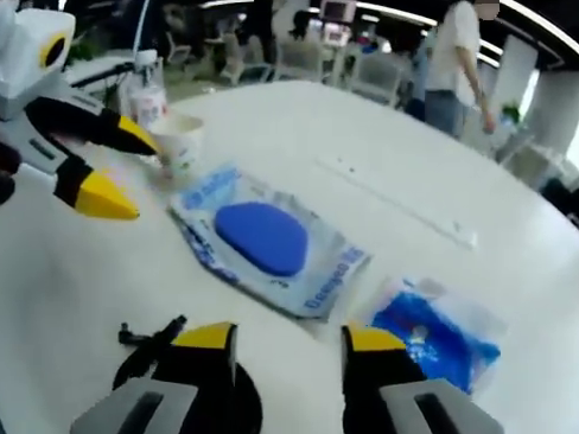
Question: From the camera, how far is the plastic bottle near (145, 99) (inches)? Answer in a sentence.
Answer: The distance between the lens and the plastic bottle near (145, 99) is 11.0 inches.

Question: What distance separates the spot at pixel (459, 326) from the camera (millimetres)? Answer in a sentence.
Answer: From the viewpoint of this photo, the spot at pixel (459, 326) is 169 millimetres away.

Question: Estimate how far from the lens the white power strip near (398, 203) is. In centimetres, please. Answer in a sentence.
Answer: From where the picture was taken, the white power strip near (398, 203) is about 35.5 centimetres away.

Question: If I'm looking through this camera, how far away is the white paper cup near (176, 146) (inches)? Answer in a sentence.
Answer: In camera coordinates, the white paper cup near (176, 146) has a depth of 10.5 inches.

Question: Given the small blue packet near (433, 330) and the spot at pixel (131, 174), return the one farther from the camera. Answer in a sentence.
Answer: As for the small blue packet near (433, 330) and the spot at pixel (131, 174), the farther away is the spot at pixel (131, 174).

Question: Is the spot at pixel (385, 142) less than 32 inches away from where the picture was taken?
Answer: Yes.

